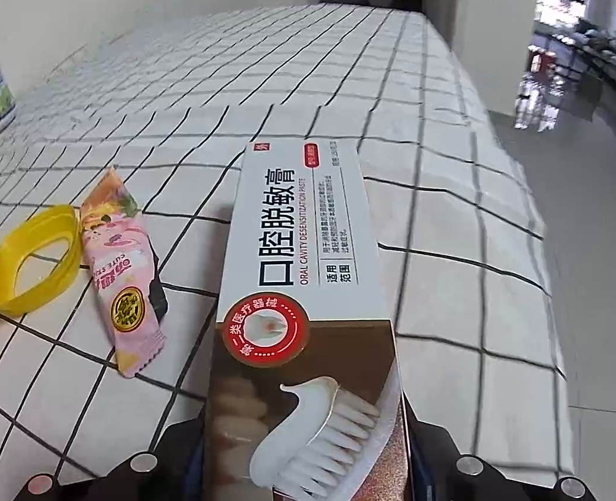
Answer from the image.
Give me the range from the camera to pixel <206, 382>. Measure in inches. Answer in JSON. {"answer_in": 5.2}
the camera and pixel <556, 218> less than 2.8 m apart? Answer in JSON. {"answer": true}
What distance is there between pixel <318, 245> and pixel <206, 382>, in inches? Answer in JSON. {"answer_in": 2.7}
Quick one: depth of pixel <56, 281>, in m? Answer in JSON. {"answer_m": 0.164}
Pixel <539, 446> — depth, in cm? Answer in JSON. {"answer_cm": 10.4}
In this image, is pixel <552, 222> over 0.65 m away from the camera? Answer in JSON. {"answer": true}
